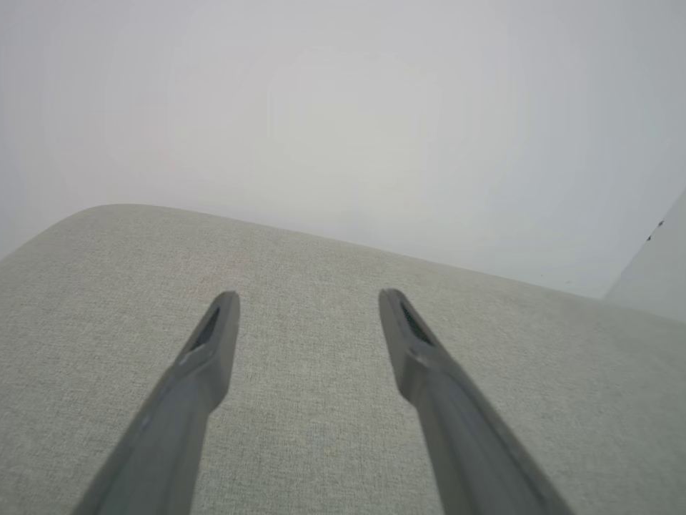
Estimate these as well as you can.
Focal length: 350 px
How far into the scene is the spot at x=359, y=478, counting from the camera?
Approximately 22.4 centimeters.
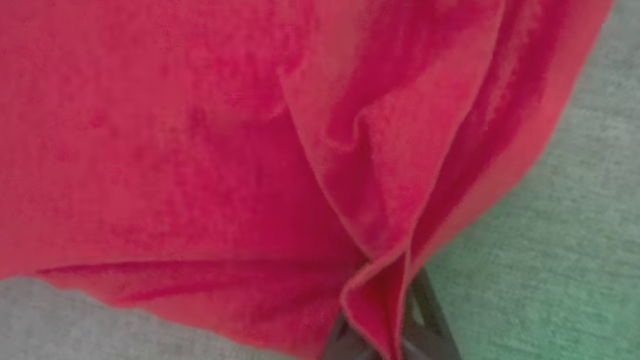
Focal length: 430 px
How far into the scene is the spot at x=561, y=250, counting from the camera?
Approximately 8.7 centimeters.
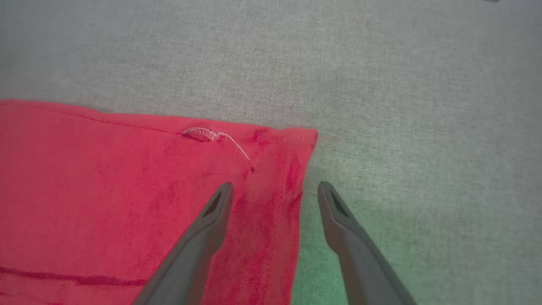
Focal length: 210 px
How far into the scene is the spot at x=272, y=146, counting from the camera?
Approximately 12.8 centimeters.
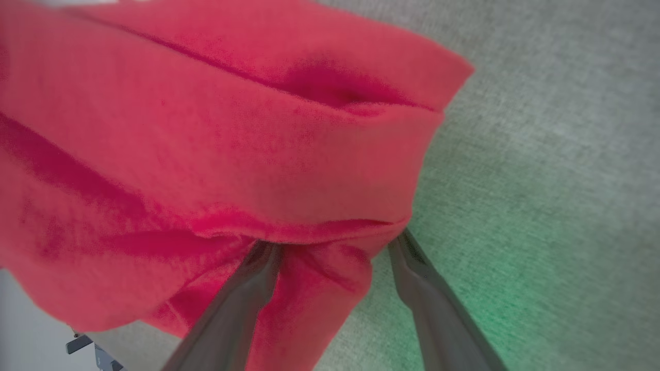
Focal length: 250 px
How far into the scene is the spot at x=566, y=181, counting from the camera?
Approximately 8.8 centimeters.
